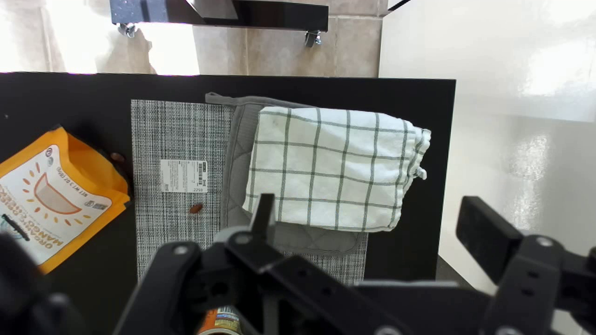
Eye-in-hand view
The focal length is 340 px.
Measured from the camera, the grey woven placemat seen at (179, 132) is 0.45 m away.
The surface at (16, 147) has a depth from the camera of 0.44 m.
Between the surface at (162, 84) and the grey woven placemat seen at (179, 132), the distance is 0.06 m.
From the lens, the surface at (162, 84) is about 0.44 m away.
In this image, the depth of the surface at (490, 164) is roughly 0.61 m.
Of the surface at (206, 86) and the surface at (290, 47), the camera is closer to the surface at (206, 86).
